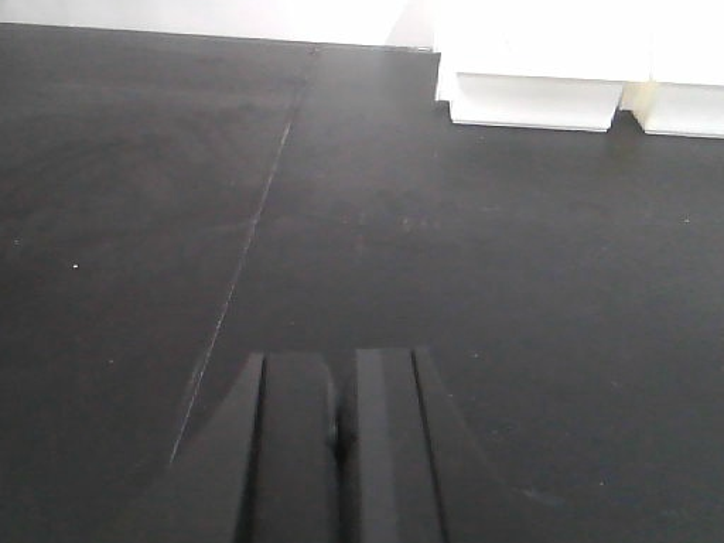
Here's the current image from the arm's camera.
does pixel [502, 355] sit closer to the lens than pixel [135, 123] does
yep
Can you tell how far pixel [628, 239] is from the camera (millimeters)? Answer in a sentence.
The z-distance from the camera to pixel [628, 239] is 454 mm.
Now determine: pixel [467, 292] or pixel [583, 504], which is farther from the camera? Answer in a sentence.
Ranking pixel [467, 292] and pixel [583, 504] by depth, the farther comes out as pixel [467, 292].
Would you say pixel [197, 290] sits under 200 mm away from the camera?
nope
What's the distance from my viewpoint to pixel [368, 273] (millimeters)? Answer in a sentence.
The range from the camera to pixel [368, 273] is 408 mm.
